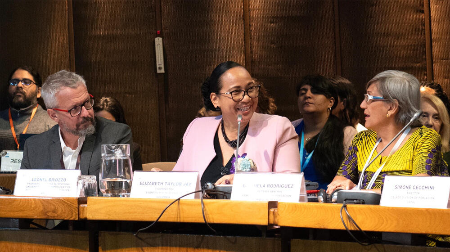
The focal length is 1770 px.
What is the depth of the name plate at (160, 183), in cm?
709.1
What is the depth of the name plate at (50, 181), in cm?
724.9
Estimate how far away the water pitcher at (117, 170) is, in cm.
739.0
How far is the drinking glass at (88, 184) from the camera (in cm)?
731.0
